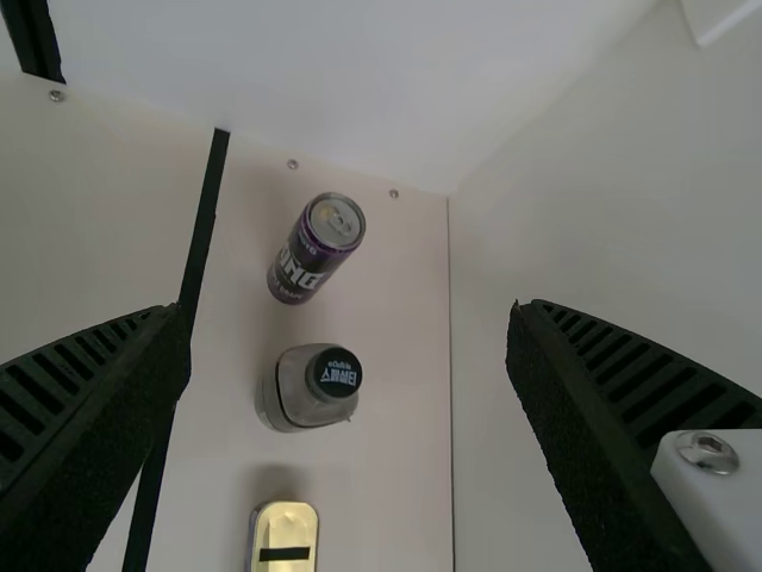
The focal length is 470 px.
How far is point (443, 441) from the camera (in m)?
0.539
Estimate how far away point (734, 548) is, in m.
0.052
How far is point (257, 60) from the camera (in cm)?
46.8
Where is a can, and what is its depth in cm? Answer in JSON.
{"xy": [316, 247], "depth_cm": 39.8}
